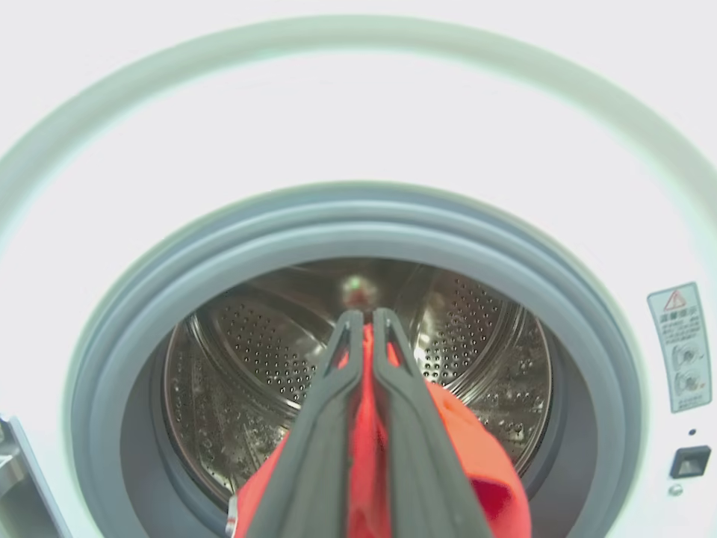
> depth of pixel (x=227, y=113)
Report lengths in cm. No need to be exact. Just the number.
16
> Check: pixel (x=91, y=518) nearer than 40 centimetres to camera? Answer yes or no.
yes
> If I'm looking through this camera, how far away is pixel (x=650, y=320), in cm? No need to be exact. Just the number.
18
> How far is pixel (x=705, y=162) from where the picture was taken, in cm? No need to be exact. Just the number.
15
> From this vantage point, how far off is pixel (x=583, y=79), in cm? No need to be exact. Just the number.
15
